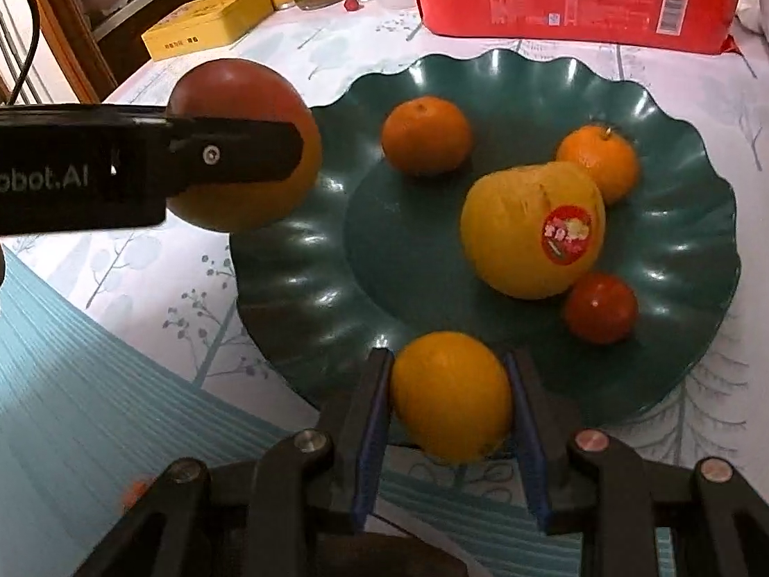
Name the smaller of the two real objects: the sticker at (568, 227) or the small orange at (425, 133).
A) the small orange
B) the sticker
B) the sticker

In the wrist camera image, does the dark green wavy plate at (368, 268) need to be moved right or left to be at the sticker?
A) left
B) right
B) right

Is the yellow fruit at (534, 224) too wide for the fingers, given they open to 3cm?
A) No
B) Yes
B) Yes

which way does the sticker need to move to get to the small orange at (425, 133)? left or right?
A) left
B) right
A) left

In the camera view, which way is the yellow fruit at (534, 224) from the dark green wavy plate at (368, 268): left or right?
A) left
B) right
B) right

